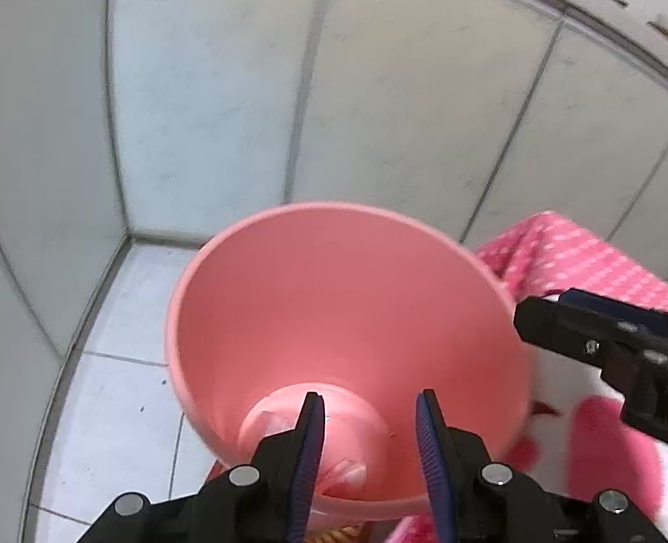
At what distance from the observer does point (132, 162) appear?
2.358ft

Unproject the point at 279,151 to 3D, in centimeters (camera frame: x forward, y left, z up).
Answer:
(71.3, 10.6, 22.7)

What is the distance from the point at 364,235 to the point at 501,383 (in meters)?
0.15

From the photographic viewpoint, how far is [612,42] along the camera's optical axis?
1.608 feet

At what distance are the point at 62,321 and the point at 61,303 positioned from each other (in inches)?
1.35

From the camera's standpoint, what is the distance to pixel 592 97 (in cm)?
57.7

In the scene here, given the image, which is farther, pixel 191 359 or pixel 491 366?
pixel 491 366

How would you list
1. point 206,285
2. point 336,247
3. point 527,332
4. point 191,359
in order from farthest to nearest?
1. point 336,247
2. point 206,285
3. point 191,359
4. point 527,332

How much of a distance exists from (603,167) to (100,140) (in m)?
1.03

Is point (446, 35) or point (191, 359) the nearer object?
point (191, 359)

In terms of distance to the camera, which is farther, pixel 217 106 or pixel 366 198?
pixel 366 198

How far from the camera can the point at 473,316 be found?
27.7 cm

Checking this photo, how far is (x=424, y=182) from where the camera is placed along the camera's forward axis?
75.1 centimetres

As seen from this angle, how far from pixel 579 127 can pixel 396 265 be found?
1.981ft

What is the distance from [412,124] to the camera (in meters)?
0.67

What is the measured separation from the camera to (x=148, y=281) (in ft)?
2.66

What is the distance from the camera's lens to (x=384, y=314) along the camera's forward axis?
34.5 cm

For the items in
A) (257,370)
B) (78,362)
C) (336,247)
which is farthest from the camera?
(78,362)

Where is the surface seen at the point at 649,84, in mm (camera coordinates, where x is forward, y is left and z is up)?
(525, -612, 401)

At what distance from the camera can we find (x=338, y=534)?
323mm

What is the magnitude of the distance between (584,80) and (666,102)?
0.23 m

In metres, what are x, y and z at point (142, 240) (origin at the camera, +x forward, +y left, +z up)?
(0.865, 0.466, 0.083)

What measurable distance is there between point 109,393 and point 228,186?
18.42 inches
